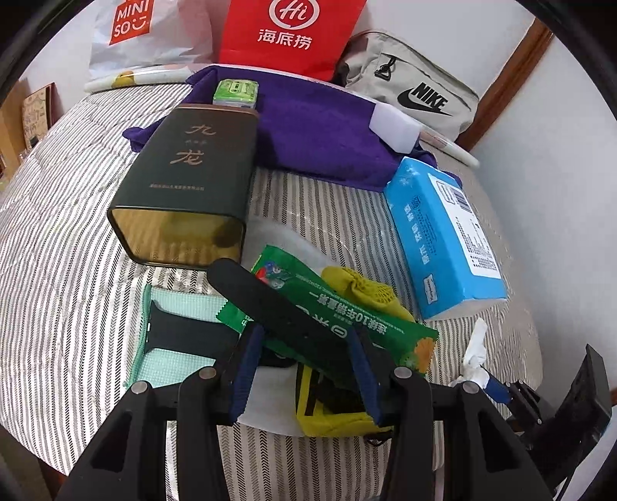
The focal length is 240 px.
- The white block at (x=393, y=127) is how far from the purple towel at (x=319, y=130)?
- 10.4 centimetres
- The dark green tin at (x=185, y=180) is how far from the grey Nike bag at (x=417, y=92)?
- 48.0 centimetres
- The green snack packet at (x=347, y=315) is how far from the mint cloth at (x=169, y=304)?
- 11.0 centimetres
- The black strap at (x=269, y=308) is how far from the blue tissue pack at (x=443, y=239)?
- 14.2 centimetres
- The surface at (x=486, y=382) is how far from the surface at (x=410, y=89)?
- 49.7 centimetres
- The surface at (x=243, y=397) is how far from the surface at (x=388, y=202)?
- 23.7 centimetres
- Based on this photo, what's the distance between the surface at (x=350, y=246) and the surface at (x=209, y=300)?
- 12.5 centimetres
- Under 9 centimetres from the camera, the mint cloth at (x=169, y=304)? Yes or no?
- No
